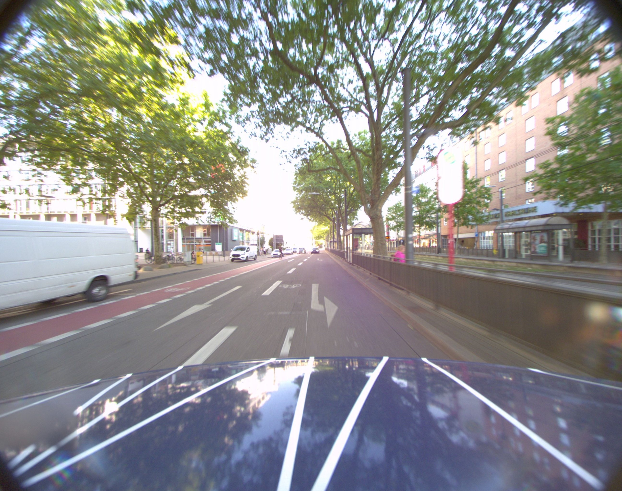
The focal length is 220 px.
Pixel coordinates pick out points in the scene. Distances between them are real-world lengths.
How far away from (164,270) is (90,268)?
40.6 feet

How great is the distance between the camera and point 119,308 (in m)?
6.71

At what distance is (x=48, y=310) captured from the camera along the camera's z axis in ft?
22.2

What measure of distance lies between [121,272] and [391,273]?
31.5 ft

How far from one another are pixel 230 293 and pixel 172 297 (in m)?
2.05

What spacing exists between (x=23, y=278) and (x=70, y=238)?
155 centimetres

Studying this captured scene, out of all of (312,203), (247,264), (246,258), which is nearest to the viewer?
(247,264)

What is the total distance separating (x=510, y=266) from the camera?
15.7 meters

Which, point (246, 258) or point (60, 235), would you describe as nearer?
point (60, 235)

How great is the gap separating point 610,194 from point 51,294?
2644 centimetres

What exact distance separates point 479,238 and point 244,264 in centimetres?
4080

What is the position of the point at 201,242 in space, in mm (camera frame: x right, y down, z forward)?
(-24510, -1210, 48279)

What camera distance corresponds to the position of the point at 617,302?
5109mm

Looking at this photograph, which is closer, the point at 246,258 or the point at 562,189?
the point at 562,189

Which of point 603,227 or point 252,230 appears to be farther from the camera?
point 252,230

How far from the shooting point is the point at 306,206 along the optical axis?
3045cm

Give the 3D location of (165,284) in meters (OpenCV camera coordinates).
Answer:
(-7.67, 1.90, 11.45)

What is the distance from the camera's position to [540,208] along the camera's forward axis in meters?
21.4

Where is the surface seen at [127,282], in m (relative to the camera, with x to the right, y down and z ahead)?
(-7.00, 1.32, 8.28)

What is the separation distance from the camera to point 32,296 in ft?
18.1

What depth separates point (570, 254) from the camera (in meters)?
14.7

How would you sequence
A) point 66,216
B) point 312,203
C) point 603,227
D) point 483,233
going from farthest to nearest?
point 66,216
point 483,233
point 312,203
point 603,227

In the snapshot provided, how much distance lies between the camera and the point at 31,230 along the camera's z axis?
567cm
